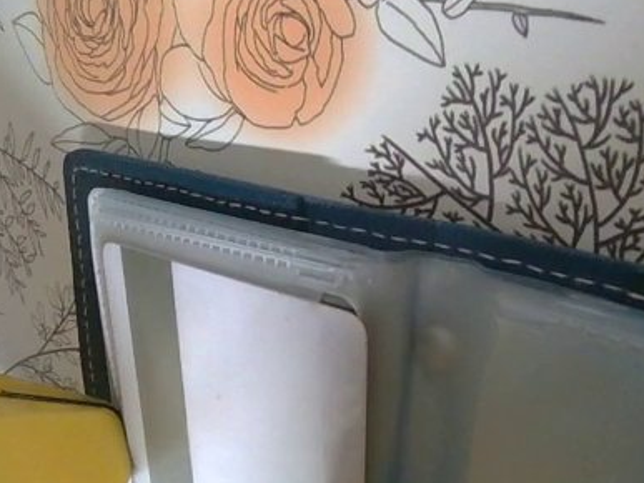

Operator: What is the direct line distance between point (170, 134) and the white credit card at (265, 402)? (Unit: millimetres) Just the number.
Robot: 48
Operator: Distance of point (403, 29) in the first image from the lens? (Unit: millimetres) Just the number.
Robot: 84
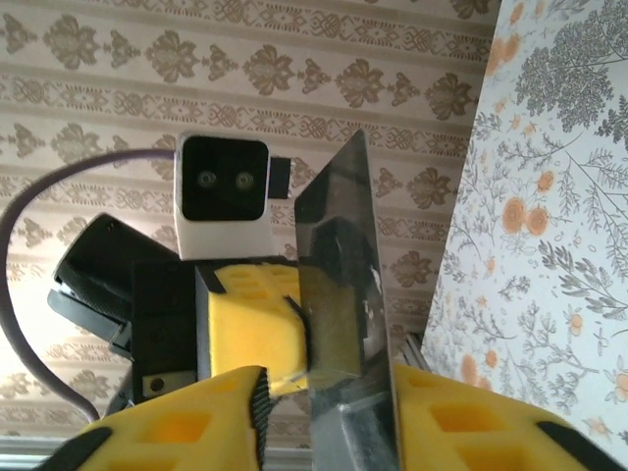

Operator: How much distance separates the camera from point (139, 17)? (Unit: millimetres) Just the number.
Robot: 514
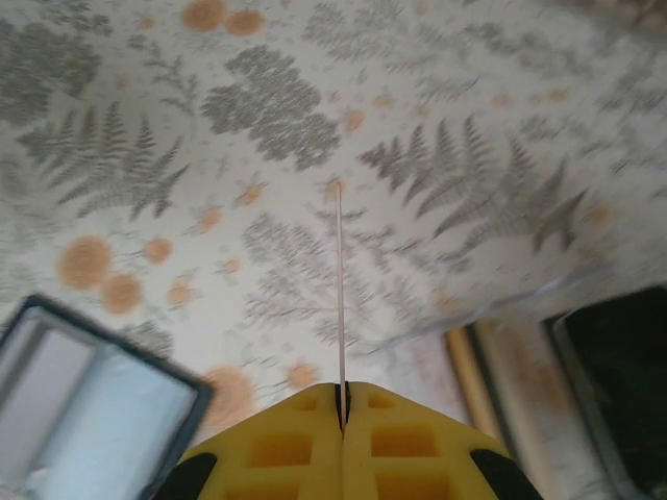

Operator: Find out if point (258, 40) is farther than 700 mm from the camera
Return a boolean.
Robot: false
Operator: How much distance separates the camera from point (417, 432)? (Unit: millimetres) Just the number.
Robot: 70
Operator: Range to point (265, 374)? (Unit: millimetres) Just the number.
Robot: 260
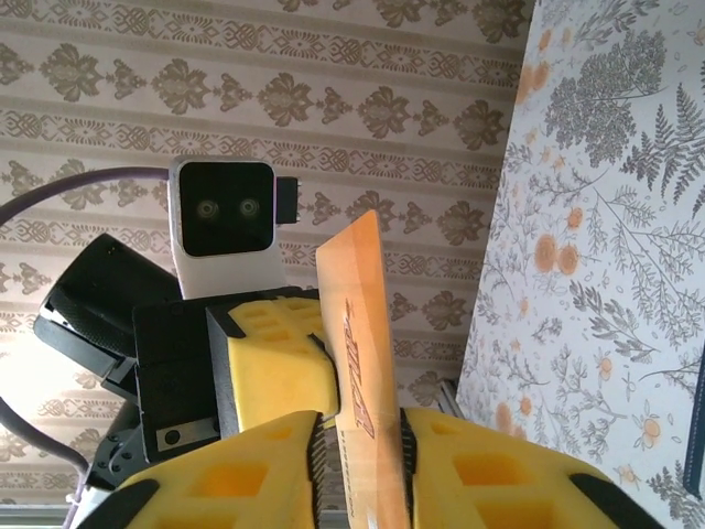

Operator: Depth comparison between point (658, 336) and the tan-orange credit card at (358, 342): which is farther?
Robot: point (658, 336)
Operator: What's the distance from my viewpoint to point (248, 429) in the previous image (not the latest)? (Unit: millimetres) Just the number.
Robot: 71
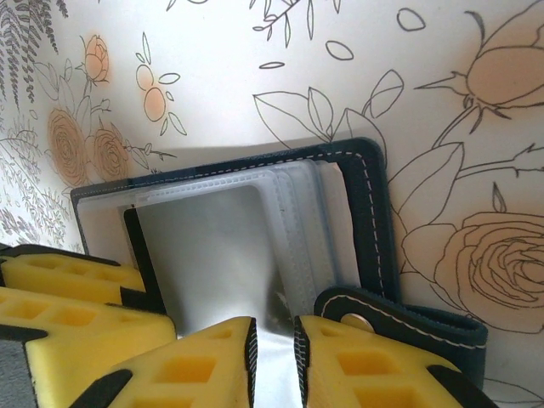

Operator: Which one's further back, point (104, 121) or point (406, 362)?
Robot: point (104, 121)
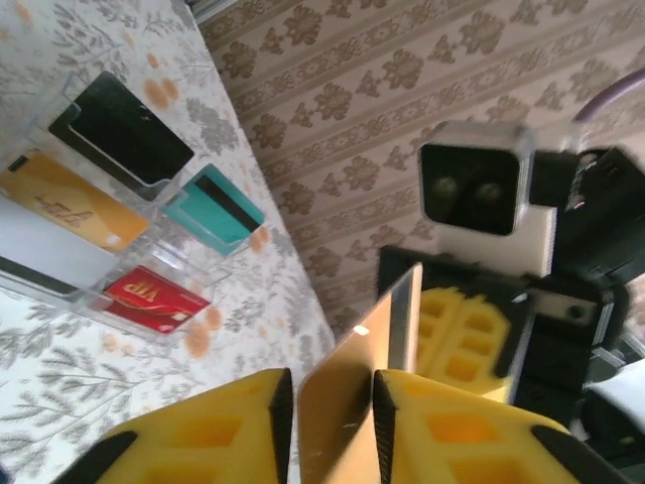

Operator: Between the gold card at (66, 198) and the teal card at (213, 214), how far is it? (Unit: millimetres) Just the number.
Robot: 119
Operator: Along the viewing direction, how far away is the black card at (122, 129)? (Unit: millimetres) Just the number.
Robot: 270
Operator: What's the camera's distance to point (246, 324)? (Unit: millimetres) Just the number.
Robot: 510
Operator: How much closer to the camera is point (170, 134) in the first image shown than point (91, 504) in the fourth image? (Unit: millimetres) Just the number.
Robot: 166
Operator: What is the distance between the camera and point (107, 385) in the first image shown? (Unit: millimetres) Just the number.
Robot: 130
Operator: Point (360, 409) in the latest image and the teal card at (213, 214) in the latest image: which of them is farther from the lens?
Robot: teal card at (213, 214) in the latest image
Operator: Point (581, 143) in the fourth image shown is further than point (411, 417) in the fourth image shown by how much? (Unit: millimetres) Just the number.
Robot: 312
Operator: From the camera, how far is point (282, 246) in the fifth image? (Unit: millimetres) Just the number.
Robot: 85
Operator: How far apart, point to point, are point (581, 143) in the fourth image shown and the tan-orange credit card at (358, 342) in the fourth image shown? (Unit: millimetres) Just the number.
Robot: 384
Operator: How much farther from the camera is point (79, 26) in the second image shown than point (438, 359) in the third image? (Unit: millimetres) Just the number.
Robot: 259
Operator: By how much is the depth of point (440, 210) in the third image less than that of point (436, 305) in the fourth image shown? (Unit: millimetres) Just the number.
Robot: 395
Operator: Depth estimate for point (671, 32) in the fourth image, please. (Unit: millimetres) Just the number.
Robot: 303
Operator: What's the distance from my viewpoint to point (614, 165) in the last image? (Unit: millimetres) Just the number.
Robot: 207
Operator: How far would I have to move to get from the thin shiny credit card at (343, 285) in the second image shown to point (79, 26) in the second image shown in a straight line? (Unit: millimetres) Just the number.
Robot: 608
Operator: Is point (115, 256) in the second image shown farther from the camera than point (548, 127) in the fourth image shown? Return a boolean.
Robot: false
